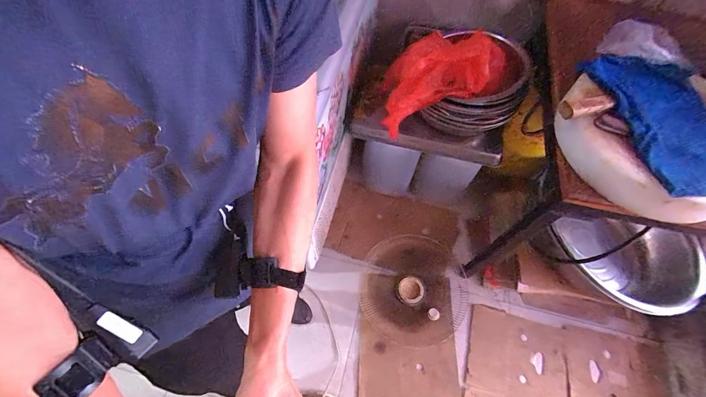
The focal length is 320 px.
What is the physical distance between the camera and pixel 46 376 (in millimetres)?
267

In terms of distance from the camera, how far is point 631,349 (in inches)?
46.78

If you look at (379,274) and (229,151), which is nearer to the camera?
(229,151)

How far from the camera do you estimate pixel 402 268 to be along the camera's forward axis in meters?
1.365

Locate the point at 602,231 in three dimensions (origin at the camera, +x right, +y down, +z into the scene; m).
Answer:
(1.017, 0.135, 1.323)

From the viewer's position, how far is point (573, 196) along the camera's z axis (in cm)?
75.9

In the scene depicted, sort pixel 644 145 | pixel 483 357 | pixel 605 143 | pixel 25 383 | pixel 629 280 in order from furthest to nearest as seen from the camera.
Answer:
1. pixel 629 280
2. pixel 483 357
3. pixel 644 145
4. pixel 605 143
5. pixel 25 383

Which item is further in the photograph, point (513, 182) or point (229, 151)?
point (513, 182)

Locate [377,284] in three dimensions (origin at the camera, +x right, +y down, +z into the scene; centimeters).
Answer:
(10.0, 35.3, 133.3)

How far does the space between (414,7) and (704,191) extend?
0.981 m

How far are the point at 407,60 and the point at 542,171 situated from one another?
0.622 metres

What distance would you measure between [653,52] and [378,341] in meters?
1.202

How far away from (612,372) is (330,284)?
107.8cm

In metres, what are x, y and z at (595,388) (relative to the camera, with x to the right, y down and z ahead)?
(0.872, 0.683, 1.165)

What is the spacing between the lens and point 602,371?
1.176 meters

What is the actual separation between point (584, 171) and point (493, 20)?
696 millimetres

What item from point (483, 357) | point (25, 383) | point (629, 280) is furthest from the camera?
point (629, 280)

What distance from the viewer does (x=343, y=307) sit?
1281 mm

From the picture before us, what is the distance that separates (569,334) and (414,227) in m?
0.708

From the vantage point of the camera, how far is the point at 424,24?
1197 mm

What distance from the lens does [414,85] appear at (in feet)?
3.247

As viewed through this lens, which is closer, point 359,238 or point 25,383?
point 25,383

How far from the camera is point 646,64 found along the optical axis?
847 millimetres
